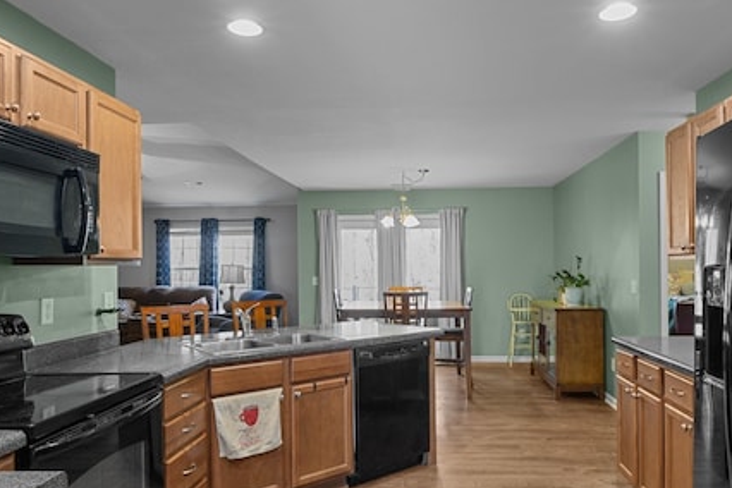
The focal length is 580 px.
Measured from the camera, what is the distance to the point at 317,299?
8.32 metres

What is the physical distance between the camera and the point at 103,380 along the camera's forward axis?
2136mm

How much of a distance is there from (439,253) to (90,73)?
5712mm

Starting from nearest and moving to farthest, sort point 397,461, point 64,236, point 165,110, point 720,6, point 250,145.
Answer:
point 64,236
point 720,6
point 397,461
point 165,110
point 250,145

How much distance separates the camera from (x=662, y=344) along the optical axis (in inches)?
120

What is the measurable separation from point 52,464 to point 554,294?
724 cm

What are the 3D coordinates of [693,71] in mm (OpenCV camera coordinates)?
(1956, -1026, 3478)

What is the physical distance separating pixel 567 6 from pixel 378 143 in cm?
294

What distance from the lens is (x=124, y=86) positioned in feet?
12.7

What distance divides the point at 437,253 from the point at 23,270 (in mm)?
6258

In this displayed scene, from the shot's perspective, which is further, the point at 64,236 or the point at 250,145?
the point at 250,145

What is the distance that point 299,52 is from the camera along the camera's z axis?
3.25m

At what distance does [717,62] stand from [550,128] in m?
1.61

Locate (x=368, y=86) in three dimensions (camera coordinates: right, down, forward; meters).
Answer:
(0.02, -1.01, 3.86)

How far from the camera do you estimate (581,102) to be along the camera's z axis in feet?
13.6

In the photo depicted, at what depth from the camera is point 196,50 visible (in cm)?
323

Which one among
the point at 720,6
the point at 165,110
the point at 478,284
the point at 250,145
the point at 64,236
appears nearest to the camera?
the point at 64,236

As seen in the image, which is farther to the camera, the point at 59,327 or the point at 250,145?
the point at 250,145

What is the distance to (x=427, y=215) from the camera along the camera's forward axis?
827 cm

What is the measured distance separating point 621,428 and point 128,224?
283 centimetres

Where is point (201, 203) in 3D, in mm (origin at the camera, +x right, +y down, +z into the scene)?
(-2872, -691, 10466)

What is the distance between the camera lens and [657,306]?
4.82 m
